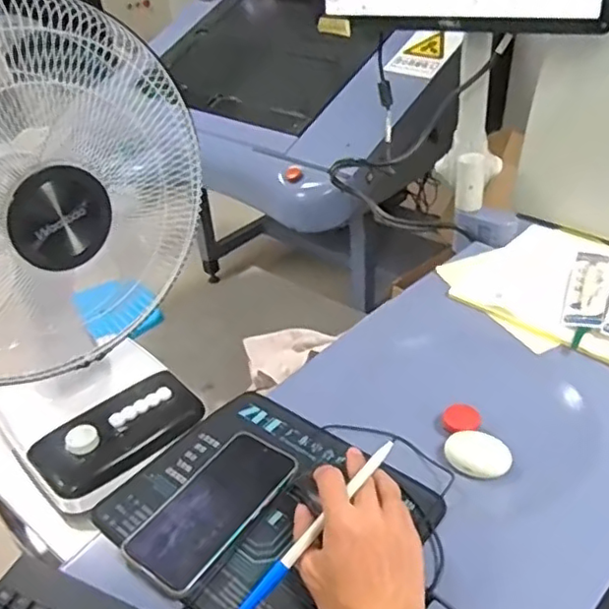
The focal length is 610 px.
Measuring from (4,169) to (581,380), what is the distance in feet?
2.386

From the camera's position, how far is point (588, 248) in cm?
84.9

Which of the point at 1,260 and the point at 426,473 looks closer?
the point at 426,473

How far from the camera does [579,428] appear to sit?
2.004 ft

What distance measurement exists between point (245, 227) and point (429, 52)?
1145 millimetres

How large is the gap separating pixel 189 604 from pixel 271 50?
1646mm

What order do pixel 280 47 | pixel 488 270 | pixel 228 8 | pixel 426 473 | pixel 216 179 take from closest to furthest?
pixel 426 473 < pixel 488 270 < pixel 216 179 < pixel 280 47 < pixel 228 8

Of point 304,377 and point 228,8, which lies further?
point 228,8

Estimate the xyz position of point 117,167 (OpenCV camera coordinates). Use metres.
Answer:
(-0.249, -0.182, 0.821)

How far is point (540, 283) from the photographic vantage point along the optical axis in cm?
79.1

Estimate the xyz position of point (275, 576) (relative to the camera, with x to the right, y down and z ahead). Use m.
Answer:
(-0.022, 0.209, 0.470)

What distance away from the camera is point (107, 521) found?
0.540 meters

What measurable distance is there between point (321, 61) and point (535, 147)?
105.3 centimetres

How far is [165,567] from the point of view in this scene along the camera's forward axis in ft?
1.626

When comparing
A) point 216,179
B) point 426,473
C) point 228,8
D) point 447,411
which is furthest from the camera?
point 228,8

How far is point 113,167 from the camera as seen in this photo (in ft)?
2.684

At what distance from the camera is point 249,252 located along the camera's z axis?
265.7 cm

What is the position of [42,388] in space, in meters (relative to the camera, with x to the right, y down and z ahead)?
(-0.415, 0.133, 0.973)

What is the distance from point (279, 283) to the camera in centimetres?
132.0

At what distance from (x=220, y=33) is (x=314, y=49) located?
1.087ft

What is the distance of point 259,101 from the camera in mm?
1830

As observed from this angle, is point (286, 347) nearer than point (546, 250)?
No

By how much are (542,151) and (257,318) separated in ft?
2.128
